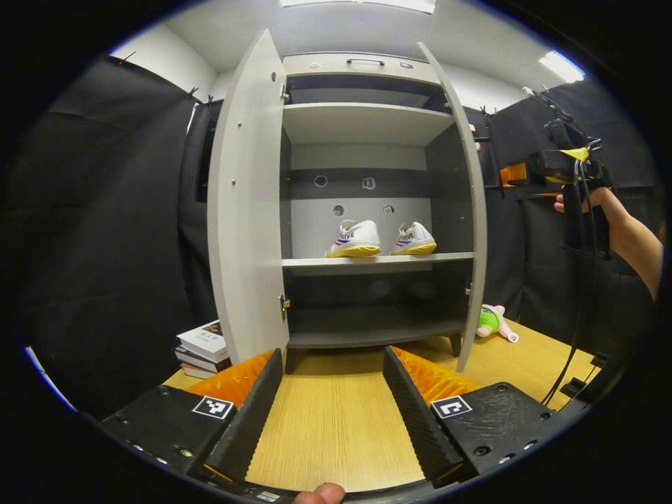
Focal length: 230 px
How far is the grey shoe cabinet at (369, 122) from me, looking through this camera? In cm, please. A rough figure will do. -> Looking through the camera, the grey shoe cabinet at (369, 122) is about 57 cm away.
Is it pixel (301, 416) or pixel (334, 342) that's farther from the camera? -> Of the pair pixel (301, 416) and pixel (334, 342), the one farther out is pixel (334, 342).
closer one? pixel (388, 260) / pixel (173, 166) -> Of pixel (388, 260) and pixel (173, 166), the lower depth value goes to pixel (388, 260).
